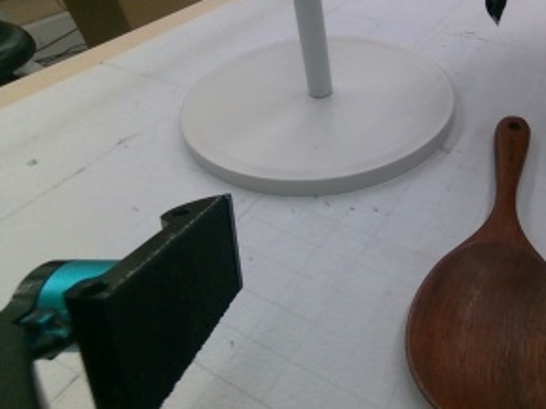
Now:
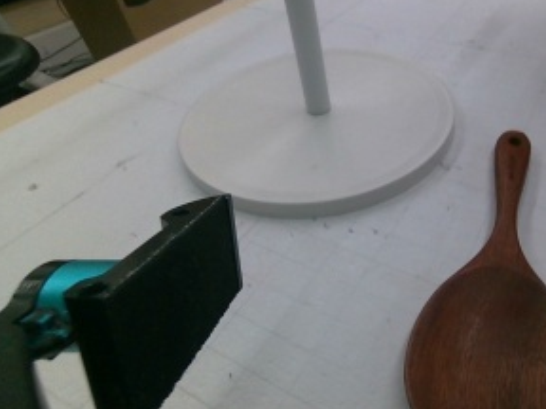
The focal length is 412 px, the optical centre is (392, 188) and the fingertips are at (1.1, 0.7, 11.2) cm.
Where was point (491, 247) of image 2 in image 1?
[490, 224]
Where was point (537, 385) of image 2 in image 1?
[535, 354]
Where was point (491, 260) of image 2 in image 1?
[491, 236]
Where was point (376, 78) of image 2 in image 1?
[377, 65]
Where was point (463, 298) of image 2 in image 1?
[463, 272]
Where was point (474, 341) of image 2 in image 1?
[474, 313]
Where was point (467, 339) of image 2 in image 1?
[467, 311]
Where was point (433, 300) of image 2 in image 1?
[433, 273]
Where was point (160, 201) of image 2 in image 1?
[161, 178]
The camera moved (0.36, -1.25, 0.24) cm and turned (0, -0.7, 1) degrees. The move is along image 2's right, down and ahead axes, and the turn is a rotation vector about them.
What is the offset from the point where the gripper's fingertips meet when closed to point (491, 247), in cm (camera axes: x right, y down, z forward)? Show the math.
In image 1: (490, 224)
Lens distortion: small
With the camera's turn undone = (490, 224) rotated by (0, 0.7, -1) degrees = (496, 222)
Parallax in y = 222 - 247 = -25 px
Pixels from centre = 222 - 188 = 34 px
Depth = (focal length × move down - pixels from centre × move ahead) / parallax = (412 × (-1.25) - 34 × 0.24) / (-25) = (-515 - 8.16) / (-25) = -523.16 / (-25) = 20.9 cm
Right of the camera = (x - centre x) × depth / focal length = (491 - 392) × 20.9 / 412 = 5.0 cm
Down from the camera = (y - centre y) × depth / focal length = (247 - 188) × 20.9 / 412 = 3.0 cm
From the fingertips = (right, down, depth) - fingertips = (5.0, 3.0, 20.9) - (1.1, 0.7, 11.2) = (3.9, 2.3, 9.7) cm
Between the fingers? no
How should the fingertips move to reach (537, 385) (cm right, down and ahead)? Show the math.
In image 1: (535, 354)
Lens distortion: small
With the camera's turn undone = (535, 354) rotated by (0, 0.7, -1) degrees = (544, 352)
Parallax in y = 352 - 385 = -33 px
Pixels from centre = 352 - 188 = 164 px
Depth = (focal length × move down - pixels from centre × move ahead) / parallax = (412 × (-1.25) - 164 × 0.24) / (-33) = (-515 - 39.36) / (-33) = -554.36 / (-33) = 16.8 cm
Right of the camera = (x - centre x) × depth / focal length = (537 - 392) × 16.8 / 412 = 5.9 cm
Down from the camera = (y - centre y) × depth / focal length = (385 - 188) × 16.8 / 412 = 8.0 cm
From the fingertips = (right, down, depth) - fingertips = (5.9, 8.0, 16.8) - (1.1, 0.7, 11.2) = (4.8, 7.3, 5.6) cm
Between the fingers? no
